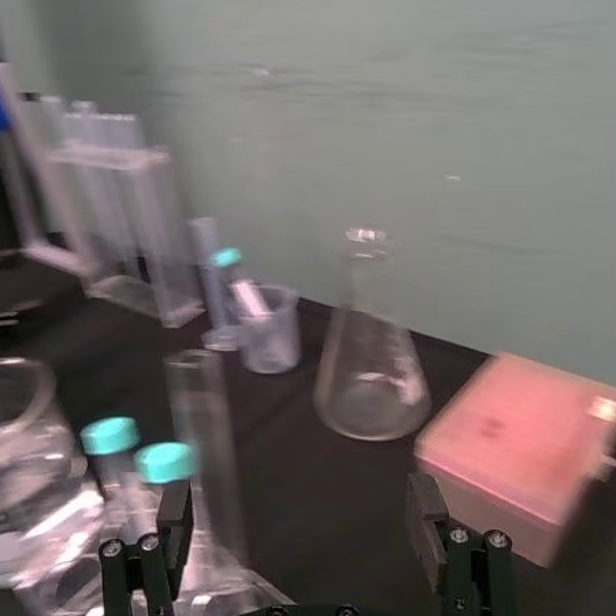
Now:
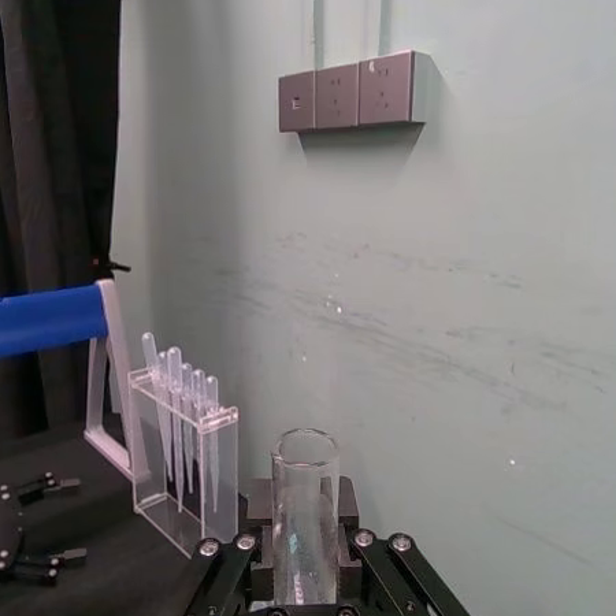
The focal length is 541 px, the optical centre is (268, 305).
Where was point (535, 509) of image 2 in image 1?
[478, 218]
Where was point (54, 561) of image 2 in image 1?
[10, 314]
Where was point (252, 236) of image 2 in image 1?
[154, 16]
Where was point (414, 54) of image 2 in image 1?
out of view
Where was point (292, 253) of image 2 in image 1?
[200, 23]
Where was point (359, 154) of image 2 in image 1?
out of view
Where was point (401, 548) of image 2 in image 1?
on the gripper
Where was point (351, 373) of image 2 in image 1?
[284, 139]
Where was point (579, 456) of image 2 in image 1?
[514, 149]
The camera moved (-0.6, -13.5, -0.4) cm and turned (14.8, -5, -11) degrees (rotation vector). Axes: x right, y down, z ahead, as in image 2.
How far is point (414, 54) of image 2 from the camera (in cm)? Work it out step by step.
In image 1: out of view, so can't triangulate
Depth by eye: about 68.4 cm
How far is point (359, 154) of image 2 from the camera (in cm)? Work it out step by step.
In image 1: out of view, so can't triangulate
Depth by eye: about 81.8 cm
